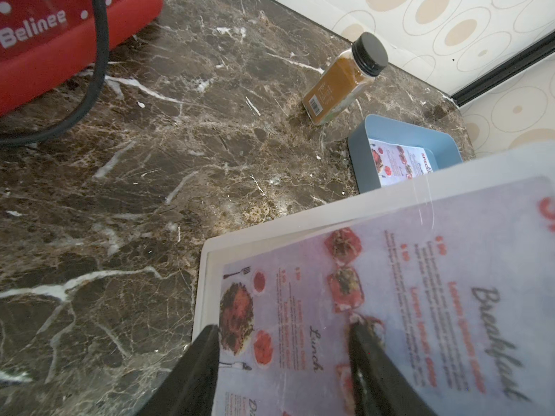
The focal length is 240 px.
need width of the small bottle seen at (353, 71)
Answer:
about 4.6 centimetres
